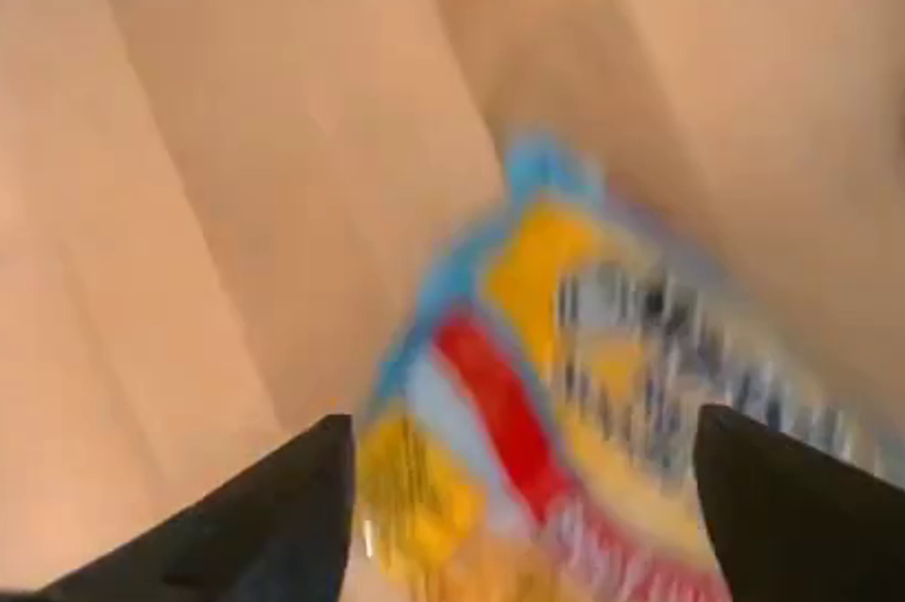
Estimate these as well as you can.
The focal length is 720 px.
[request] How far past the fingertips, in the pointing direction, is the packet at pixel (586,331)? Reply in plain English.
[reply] Measured along the approach axis, the fingertips are short of the packet at pixel (586,331) by 59 mm.
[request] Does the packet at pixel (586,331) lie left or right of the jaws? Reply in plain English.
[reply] Relative to the gripper, the packet at pixel (586,331) is on the right.
